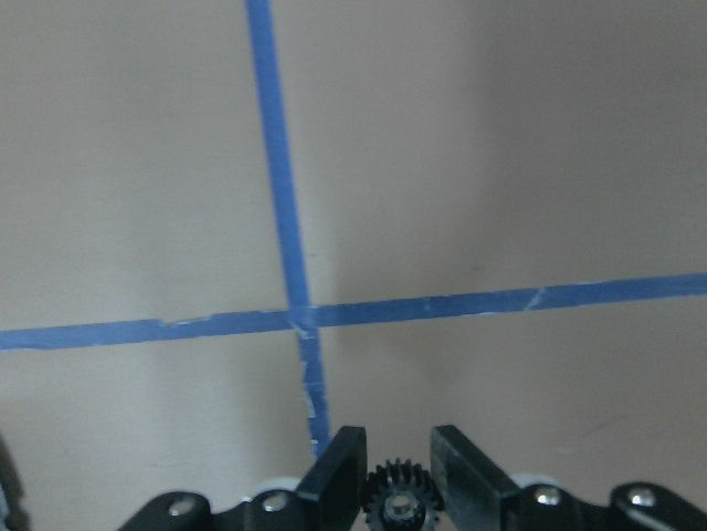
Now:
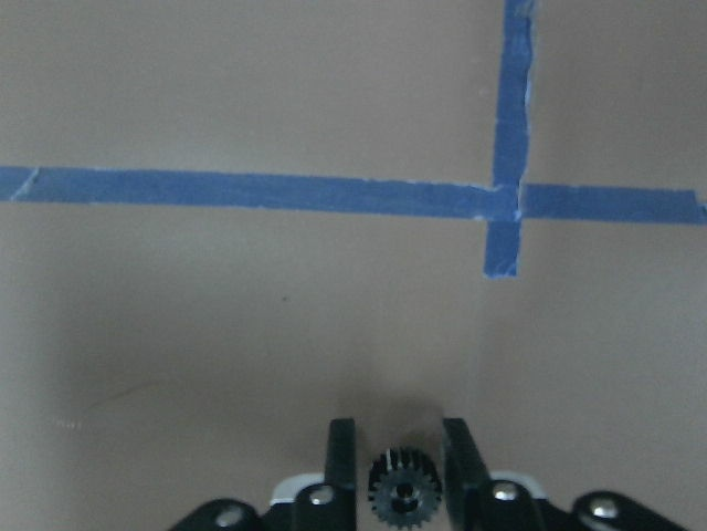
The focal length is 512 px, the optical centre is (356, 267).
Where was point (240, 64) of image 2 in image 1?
[675, 206]
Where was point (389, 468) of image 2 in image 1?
moved
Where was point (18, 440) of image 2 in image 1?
[528, 467]
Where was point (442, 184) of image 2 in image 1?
out of view
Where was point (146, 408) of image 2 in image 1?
[616, 434]
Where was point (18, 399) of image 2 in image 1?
[529, 439]
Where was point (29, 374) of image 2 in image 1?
[536, 422]
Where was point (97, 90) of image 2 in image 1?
[583, 234]
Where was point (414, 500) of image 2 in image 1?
moved
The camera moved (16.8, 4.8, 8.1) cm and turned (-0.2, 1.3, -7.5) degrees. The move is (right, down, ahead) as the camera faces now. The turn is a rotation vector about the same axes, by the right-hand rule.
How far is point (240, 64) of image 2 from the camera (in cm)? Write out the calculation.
Same point in image 1: (675, 206)
Lens distortion: small
With the camera's turn undone = (675, 206) rotated by (0.2, -1.3, 7.5) degrees = (664, 246)
Disparity in x = 664 - 240 = 424 px
Pixels from centre = 664 - 356 = 308 px
Depth = (focal length · move right - pixels from centre · move ahead) / disparity = (512 · 16.8 - 308 · 8.1) / 424 = (8601.6 - 2494.8) / 424 = 6106.8 / 424 = 14.4 cm
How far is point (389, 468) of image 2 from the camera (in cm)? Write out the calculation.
Same point in image 1: it moved, so can't triangulate
Depth ≈ 15.0 cm
